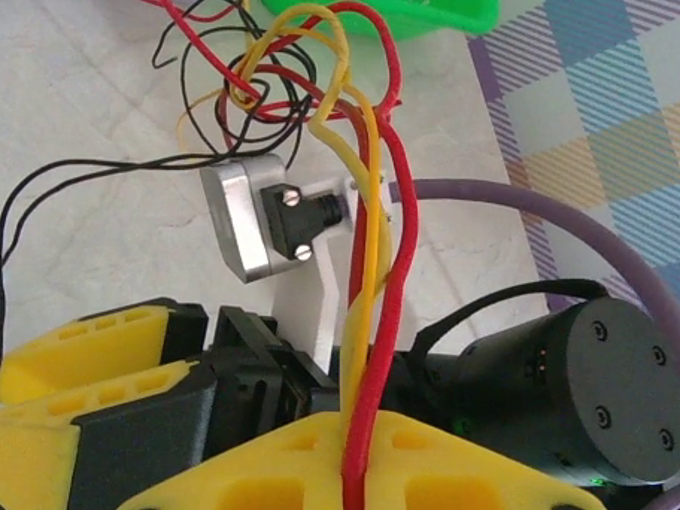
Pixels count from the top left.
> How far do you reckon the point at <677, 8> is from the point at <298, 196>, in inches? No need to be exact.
25 inches
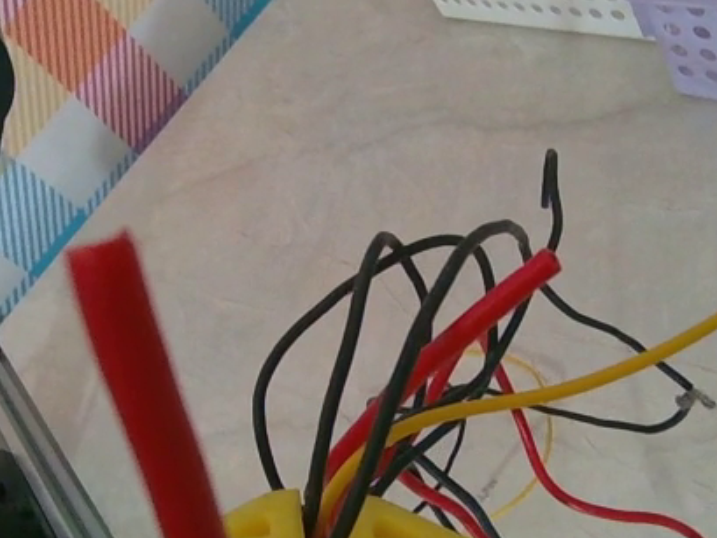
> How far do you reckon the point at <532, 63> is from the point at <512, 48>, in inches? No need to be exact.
1 inch
